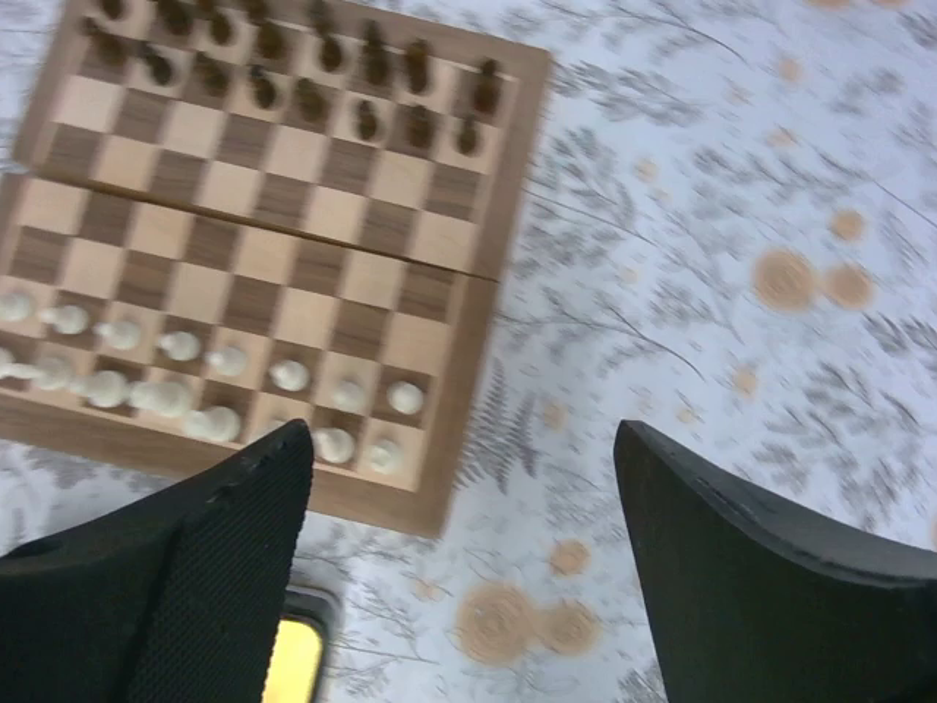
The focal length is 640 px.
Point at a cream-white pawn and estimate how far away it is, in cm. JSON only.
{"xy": [214, 423], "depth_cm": 33.9}
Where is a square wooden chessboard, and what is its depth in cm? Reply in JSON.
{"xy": [180, 147], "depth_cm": 35.8}
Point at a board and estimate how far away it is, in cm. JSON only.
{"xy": [378, 318], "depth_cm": 34.9}
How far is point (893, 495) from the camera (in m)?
0.37
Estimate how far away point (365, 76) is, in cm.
36.5
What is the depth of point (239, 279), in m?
0.35
